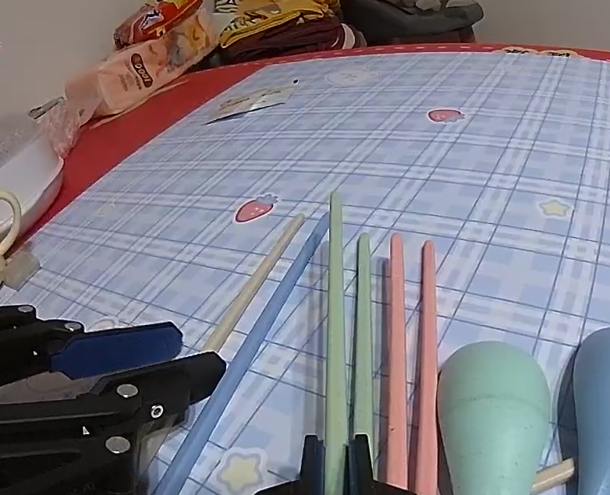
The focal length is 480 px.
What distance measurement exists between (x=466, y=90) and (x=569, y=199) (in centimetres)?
18.9

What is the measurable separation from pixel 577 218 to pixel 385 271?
100 mm

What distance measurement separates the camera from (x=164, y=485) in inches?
6.03

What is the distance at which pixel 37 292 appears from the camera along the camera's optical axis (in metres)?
0.31

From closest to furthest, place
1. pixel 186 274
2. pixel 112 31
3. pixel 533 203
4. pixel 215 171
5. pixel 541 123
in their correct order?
pixel 533 203, pixel 186 274, pixel 541 123, pixel 215 171, pixel 112 31

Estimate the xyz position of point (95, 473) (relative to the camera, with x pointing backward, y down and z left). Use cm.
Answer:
(-9.9, 5.3, 5.2)

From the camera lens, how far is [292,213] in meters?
0.28

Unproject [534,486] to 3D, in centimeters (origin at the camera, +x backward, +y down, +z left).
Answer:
(-11.2, 6.6, -6.5)

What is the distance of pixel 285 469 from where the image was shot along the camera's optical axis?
14.7cm

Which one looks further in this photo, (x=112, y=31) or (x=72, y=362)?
(x=112, y=31)

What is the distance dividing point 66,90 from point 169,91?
19.6 cm

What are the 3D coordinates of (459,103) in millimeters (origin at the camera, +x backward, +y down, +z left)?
(-354, -117, -119)

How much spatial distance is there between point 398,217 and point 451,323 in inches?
3.26

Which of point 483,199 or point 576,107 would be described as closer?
point 483,199

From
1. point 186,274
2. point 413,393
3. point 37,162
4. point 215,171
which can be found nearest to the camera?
point 413,393

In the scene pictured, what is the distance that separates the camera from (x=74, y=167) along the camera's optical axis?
0.53 m

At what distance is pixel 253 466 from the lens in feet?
0.49

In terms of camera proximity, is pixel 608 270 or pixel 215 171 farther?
pixel 215 171

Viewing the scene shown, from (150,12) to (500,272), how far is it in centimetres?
74.5

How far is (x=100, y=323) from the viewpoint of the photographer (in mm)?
249

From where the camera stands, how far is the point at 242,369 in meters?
0.19

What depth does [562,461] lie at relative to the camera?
0.12m

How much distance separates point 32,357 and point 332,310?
120 millimetres
